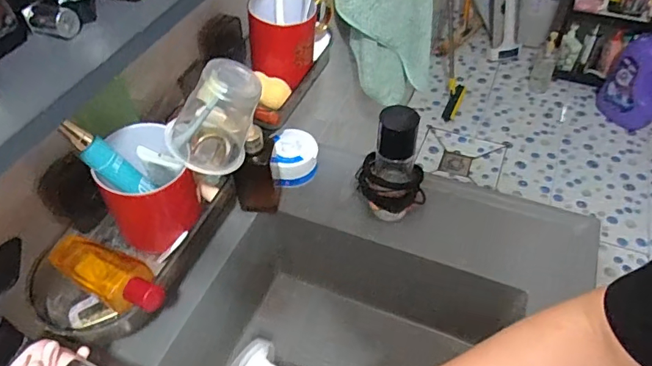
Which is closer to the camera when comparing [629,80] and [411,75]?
[411,75]

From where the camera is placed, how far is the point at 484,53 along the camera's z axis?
194.3 cm

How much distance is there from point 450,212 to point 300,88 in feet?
0.763

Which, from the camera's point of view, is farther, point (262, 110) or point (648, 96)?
point (648, 96)

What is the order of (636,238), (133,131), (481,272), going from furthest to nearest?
(636,238)
(481,272)
(133,131)

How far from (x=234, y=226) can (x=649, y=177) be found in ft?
4.937

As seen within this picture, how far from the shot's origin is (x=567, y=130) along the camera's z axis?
1700 mm

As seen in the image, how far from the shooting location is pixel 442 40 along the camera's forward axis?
196.4cm

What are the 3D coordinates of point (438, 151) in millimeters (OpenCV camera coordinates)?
(392, -110, 1690)

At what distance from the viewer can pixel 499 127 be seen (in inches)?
67.87

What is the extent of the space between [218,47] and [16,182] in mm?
291

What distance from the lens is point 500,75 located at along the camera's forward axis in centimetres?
187.3

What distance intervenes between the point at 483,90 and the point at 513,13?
0.312 metres

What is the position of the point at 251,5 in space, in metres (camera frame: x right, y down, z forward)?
(-0.088, -0.211, 0.576)

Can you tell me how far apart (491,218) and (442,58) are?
147.9 cm

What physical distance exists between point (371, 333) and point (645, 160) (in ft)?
4.683

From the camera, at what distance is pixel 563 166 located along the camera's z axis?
1.605m

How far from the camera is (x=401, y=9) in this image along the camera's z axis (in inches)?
35.08

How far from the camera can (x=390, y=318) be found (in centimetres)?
60.5

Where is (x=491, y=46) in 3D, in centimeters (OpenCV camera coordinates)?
(66.5, -55.0, 193.9)

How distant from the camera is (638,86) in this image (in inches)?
62.57

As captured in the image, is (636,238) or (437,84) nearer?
(636,238)

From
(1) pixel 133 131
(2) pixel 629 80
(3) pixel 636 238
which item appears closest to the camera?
(1) pixel 133 131
